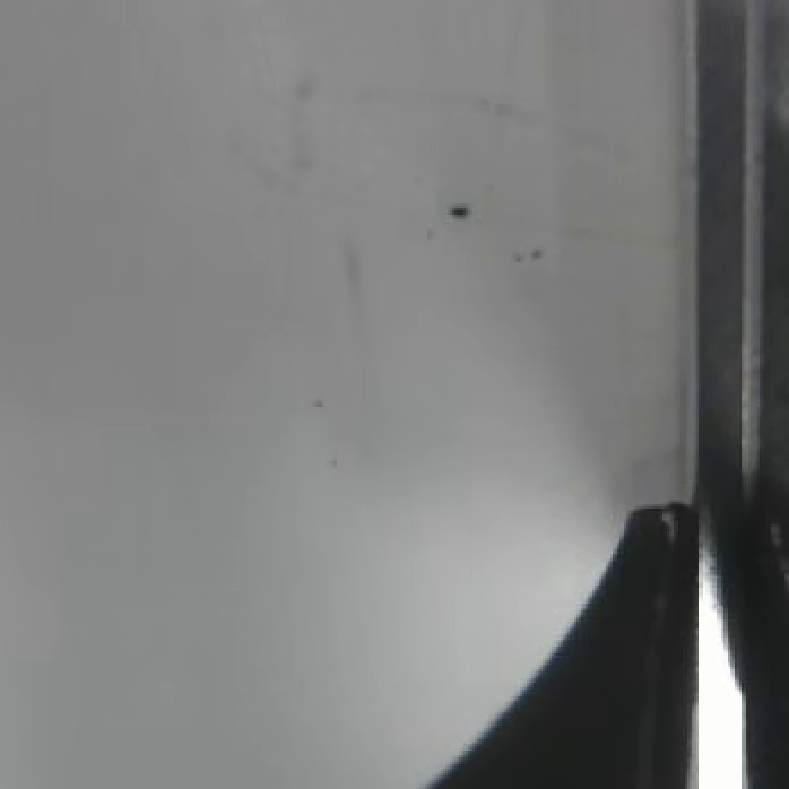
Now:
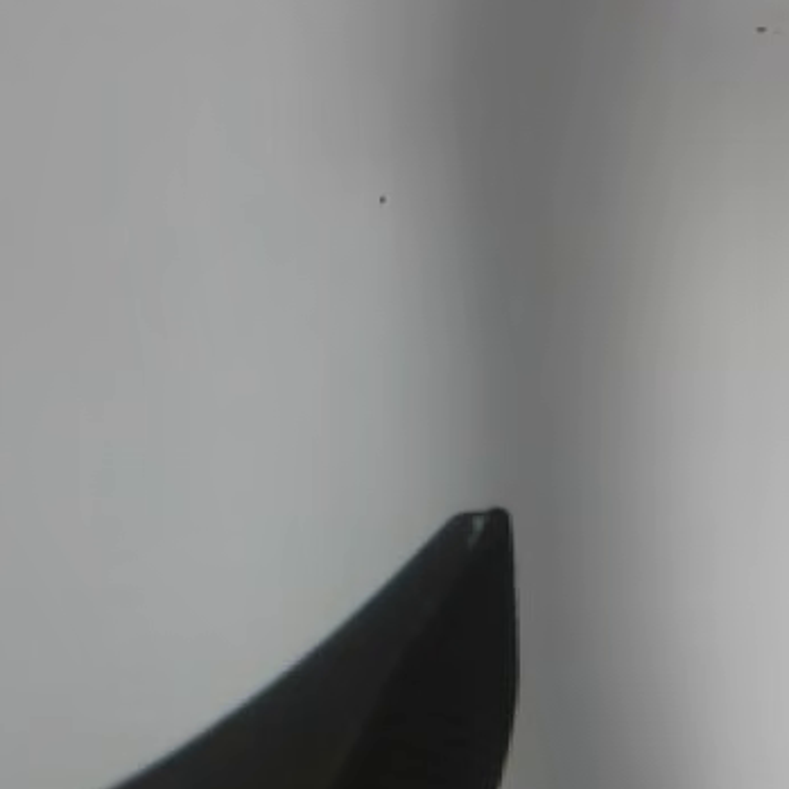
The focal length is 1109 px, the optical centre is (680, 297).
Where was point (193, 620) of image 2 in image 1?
out of view
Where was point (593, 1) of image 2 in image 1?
[9, 103]
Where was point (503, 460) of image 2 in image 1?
out of view
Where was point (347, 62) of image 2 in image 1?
out of view
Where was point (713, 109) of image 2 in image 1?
[364, 357]
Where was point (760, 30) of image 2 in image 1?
[462, 174]
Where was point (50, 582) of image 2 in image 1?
out of view
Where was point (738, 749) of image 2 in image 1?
out of view
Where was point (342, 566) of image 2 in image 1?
out of view
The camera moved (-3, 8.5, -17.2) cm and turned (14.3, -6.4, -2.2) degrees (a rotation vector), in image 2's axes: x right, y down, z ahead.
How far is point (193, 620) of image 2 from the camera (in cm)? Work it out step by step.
Same point in image 1: out of view, so can't triangulate
Estimated depth: about 31.6 cm
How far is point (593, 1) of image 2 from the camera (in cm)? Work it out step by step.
Same point in image 1: (9, 103)
Lens distortion: too large to triangulate
Estimated depth: about 29.1 cm
